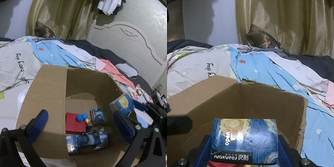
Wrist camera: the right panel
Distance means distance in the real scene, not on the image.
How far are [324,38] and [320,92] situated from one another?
1.125 metres

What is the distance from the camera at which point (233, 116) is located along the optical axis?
297 mm

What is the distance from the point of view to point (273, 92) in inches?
10.38

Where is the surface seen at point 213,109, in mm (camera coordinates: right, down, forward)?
(-73, 50, 232)

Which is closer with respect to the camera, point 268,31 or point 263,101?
point 263,101

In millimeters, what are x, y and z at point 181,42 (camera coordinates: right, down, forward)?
(-445, -295, 697)

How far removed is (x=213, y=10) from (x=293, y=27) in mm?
874

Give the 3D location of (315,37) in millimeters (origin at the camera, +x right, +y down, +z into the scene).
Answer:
(781, -584, 1259)

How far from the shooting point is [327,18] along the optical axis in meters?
1.129

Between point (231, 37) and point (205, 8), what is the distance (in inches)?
18.10

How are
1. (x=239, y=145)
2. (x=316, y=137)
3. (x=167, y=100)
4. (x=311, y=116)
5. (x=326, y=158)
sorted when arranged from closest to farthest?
1. (x=239, y=145)
2. (x=167, y=100)
3. (x=326, y=158)
4. (x=316, y=137)
5. (x=311, y=116)

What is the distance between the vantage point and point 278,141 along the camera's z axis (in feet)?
0.320

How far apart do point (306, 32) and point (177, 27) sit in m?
1.487

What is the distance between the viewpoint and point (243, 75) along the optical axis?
55.8 centimetres

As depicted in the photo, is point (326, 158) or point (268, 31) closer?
point (326, 158)

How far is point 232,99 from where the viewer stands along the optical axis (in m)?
0.281

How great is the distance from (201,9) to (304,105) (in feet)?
4.645

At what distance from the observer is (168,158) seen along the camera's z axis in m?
0.140

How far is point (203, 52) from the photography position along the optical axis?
0.634 metres

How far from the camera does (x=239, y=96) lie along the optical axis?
305 mm

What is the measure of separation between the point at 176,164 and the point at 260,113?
0.259 metres

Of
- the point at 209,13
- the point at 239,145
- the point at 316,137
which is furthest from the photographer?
the point at 209,13

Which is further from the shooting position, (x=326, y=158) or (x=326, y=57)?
(x=326, y=57)
